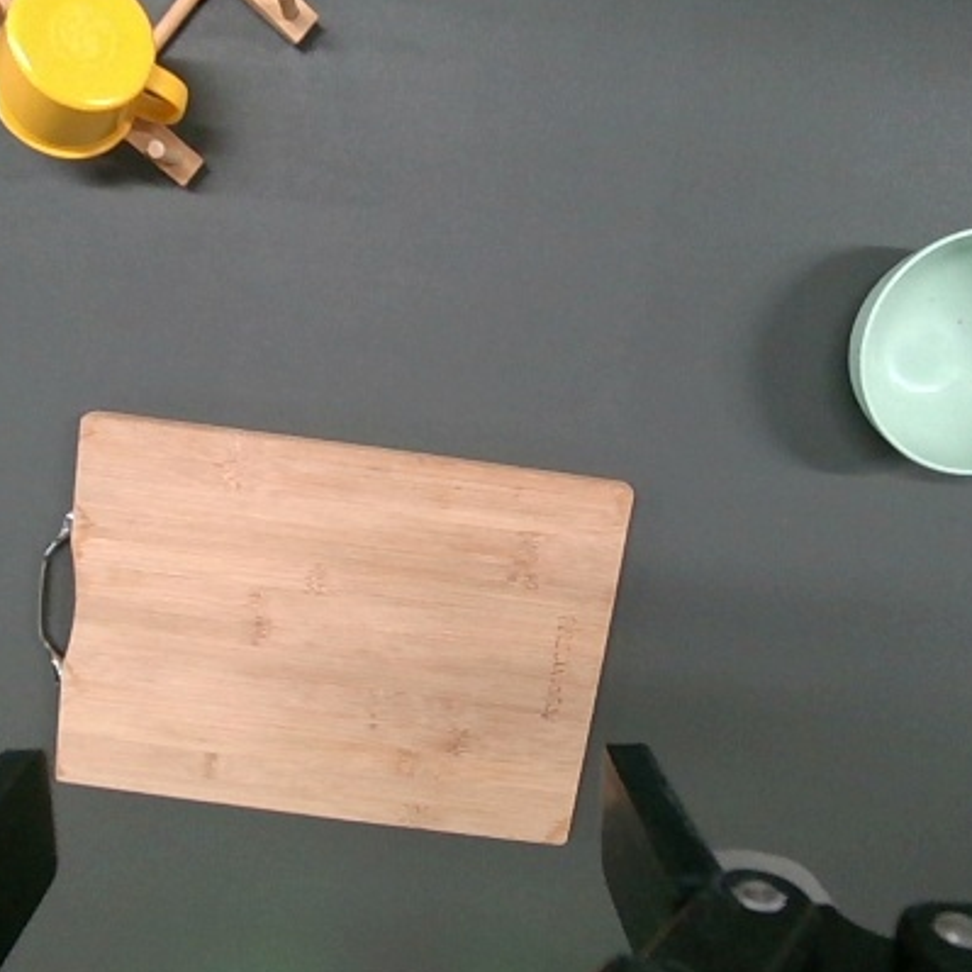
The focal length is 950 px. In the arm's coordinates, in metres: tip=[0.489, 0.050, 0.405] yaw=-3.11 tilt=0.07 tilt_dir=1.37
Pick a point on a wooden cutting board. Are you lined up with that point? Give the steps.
Wooden cutting board: at (330, 629)
Where the gripper would land: (383, 453)
Gap right in the picture ~ -0.035 m
Gap up in the picture ~ -0.108 m
Picture right, in the arm's axes = (cos(yaw), sin(yaw)) = (cos(-3.11), sin(-3.11)) = (-1.000, -0.032)
Picture up, in the arm's axes = (-sin(yaw), cos(yaw)) = (0.032, -1.000)
Move = gap right * picture right + gap up * picture up = -0.035 * (-1.000, -0.032) + (-0.108) * (0.032, -1.000) = (0.032, 0.109) m
New position = tip + move = (0.489, 0.050) + (0.032, 0.109) = (0.521, 0.159) m
Length of the move = sqrt(0.032**2 + 0.109**2) = 0.114 m
Lined up (within 0.02 m)? 0.114 >= 0.02, so no
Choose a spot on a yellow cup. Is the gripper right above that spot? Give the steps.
Yellow cup: at (71, 74)
Where the gripper would land: (383, 453)
Gap right in the picture ~ -0.137 m
Gap up in the picture ~ 0.194 m
Picture right, in the arm's axes = (cos(yaw), sin(yaw)) = (cos(-3.11), sin(-3.11)) = (-1.000, -0.032)
Picture up, in the arm's axes = (-sin(yaw), cos(yaw)) = (0.032, -1.000)
Move = gap right * picture right + gap up * picture up = -0.137 * (-1.000, -0.032) + 0.194 * (0.032, -1.000) = (0.143, -0.190) m
New position = tip + move = (0.489, 0.050) + (0.143, -0.190) = (0.632, -0.140) m
Length of the move = sqrt(0.143**2 + (-0.190)**2) = 0.238 m
Lined up (within 0.02 m)? 0.238 >= 0.02, so no
